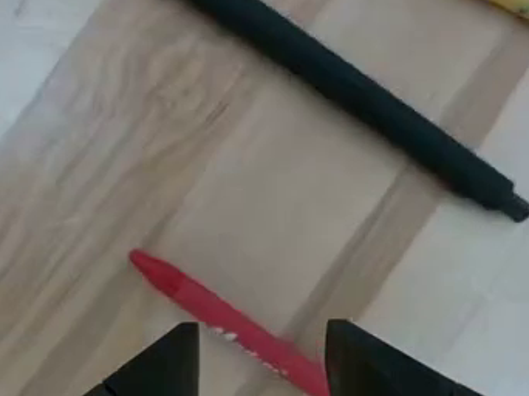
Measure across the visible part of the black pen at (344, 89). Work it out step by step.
Actual size ≈ 1.0 cm
Edges: (335, 104), (359, 70)
Apparent size = √((359 - 335)² + (104 - 70)²) = 42 px
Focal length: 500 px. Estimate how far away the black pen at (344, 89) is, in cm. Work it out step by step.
Depth = focal length · actual size / apparent size = 500 · 1.0 / 42 = 11.9 cm
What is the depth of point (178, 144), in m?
0.132
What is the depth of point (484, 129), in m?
0.141
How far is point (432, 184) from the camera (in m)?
0.141
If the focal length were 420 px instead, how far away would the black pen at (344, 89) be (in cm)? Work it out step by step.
Depth = focal length · actual size / apparent size = 420 · 1.0 / 42 = 10.0 cm
